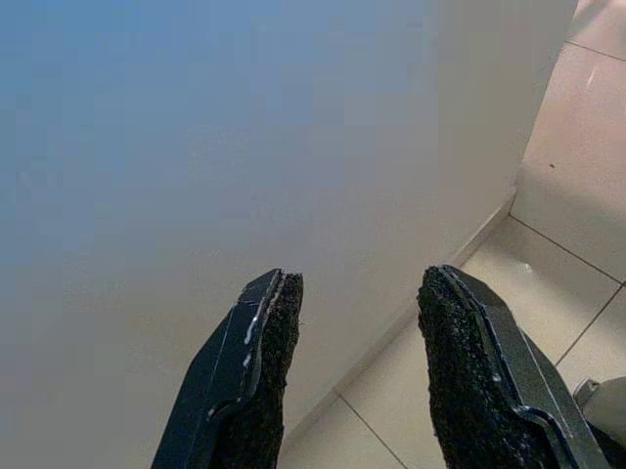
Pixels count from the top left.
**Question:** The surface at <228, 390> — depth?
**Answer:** 7 centimeters

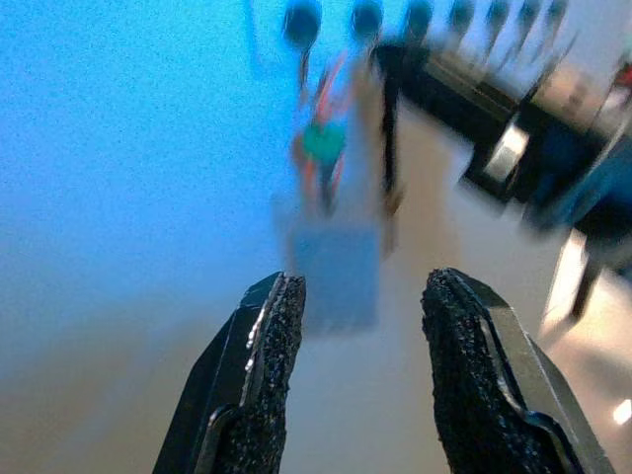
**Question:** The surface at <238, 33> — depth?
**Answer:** 18 centimeters

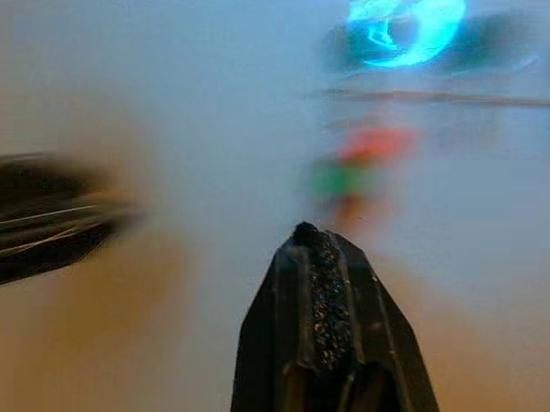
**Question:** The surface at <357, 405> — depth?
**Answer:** 7 centimeters

